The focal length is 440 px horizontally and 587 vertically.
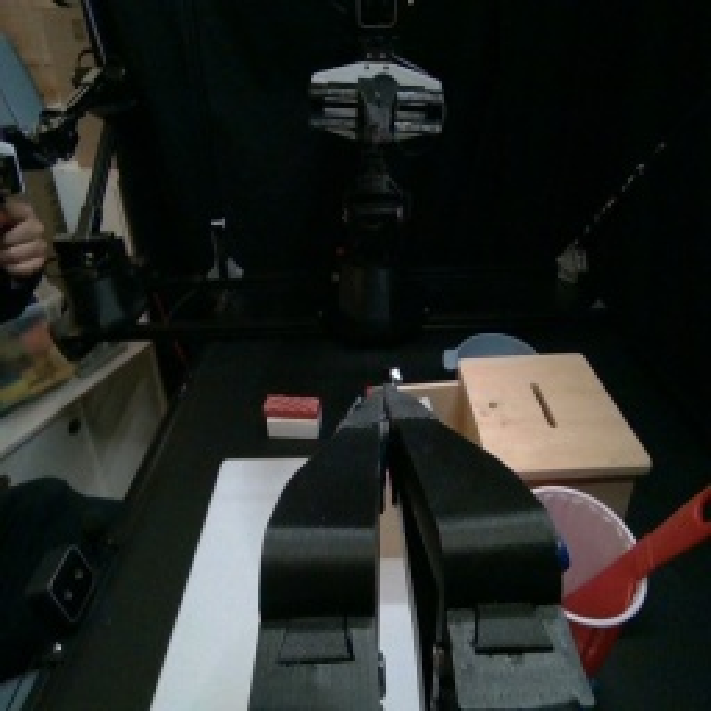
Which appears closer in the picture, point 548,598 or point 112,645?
point 548,598

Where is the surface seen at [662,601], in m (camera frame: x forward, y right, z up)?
(0.418, 0.296, -0.178)

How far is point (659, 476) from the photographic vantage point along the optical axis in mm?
528

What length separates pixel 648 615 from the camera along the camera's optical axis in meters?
0.408

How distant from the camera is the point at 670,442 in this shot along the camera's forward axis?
569 mm

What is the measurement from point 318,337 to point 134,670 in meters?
0.472

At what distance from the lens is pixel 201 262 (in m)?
0.962

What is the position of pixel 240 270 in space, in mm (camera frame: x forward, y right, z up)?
(955, -260, 141)

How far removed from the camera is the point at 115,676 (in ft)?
1.233

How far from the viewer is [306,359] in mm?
725

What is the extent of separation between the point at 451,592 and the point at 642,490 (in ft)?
1.823

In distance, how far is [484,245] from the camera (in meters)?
0.957

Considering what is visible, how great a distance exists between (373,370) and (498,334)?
210mm

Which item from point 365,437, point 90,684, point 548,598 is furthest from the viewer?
point 90,684

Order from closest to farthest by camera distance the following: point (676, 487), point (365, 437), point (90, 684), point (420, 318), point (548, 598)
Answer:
point (548, 598) → point (365, 437) → point (90, 684) → point (676, 487) → point (420, 318)

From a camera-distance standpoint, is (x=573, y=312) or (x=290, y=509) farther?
(x=573, y=312)

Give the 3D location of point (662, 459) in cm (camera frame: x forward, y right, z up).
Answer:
(54.8, 38.7, -9.9)

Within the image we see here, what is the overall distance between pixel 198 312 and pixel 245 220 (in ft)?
0.631

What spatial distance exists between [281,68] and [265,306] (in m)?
0.343

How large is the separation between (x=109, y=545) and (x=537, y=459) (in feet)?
1.463

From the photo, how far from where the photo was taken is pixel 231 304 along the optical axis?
2.786 feet

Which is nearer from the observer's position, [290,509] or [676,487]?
[290,509]

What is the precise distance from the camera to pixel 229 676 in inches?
14.72
